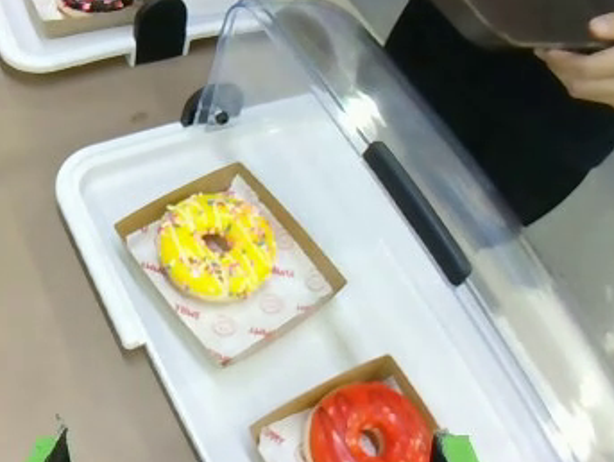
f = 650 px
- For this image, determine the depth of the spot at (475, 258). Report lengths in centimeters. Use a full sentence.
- Along the camera's viewing axis, the spot at (475, 258) is 36.8 centimeters out.
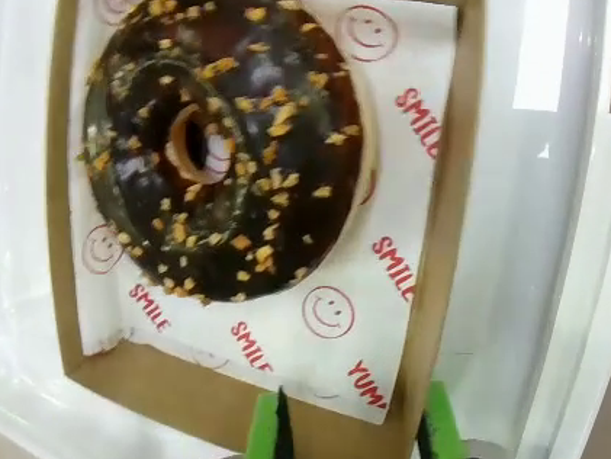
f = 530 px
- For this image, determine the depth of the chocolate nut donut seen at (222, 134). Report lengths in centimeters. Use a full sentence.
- Along the camera's viewing axis, the chocolate nut donut seen at (222, 134) is 12.7 centimeters out.
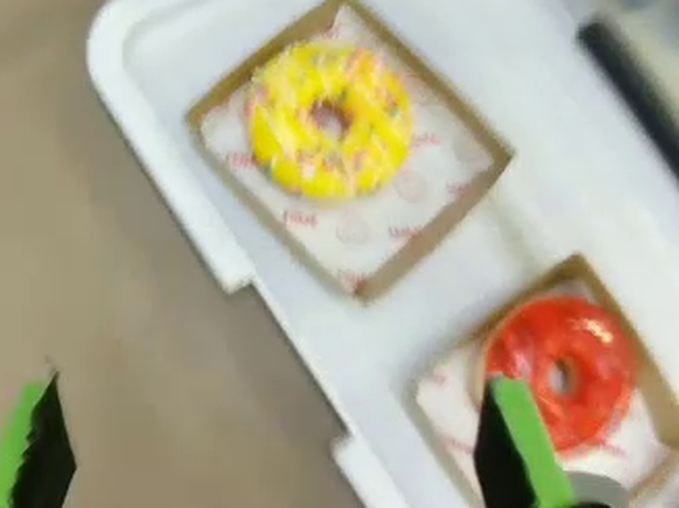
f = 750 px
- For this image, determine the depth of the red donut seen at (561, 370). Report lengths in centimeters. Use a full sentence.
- Along the camera's viewing axis, the red donut seen at (561, 370) is 41.3 centimeters out.
